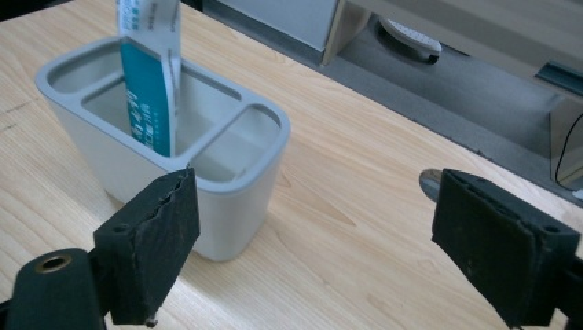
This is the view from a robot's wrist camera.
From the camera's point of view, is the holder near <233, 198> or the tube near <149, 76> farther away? The tube.
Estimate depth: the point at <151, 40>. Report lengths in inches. 7.0 inches.
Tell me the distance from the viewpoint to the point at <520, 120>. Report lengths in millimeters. 1503 millimeters.
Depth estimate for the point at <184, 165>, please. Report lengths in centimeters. 15.5 centimeters.
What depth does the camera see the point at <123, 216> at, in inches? 2.6 inches.
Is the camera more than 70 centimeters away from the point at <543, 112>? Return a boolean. True
